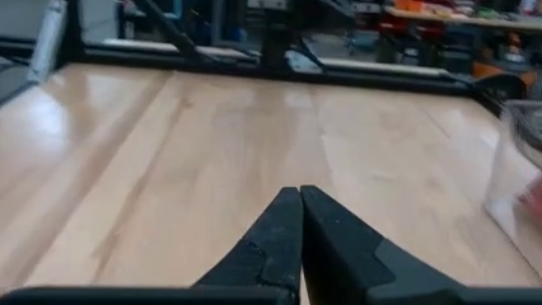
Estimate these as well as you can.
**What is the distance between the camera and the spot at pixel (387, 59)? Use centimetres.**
298.4 cm

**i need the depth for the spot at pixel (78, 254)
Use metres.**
0.305 m

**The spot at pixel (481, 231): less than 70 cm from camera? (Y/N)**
Y

